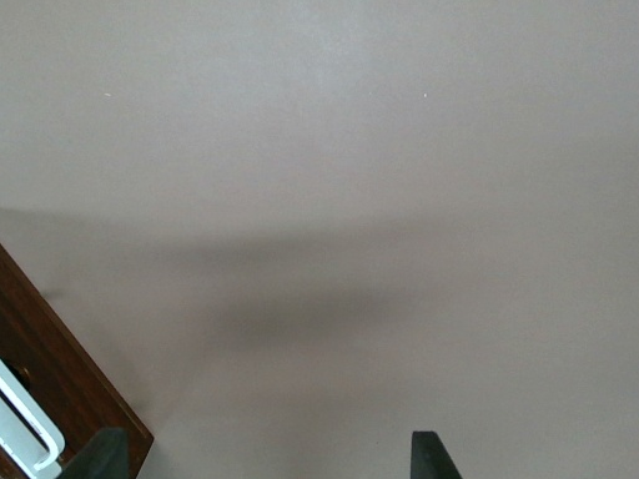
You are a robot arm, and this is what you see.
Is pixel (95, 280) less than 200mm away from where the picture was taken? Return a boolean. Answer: false
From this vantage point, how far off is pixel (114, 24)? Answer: 493mm
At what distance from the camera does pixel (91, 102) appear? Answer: 511mm
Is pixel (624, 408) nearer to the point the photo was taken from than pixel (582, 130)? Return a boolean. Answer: false
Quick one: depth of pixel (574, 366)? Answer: 604mm
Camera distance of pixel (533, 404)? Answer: 616mm
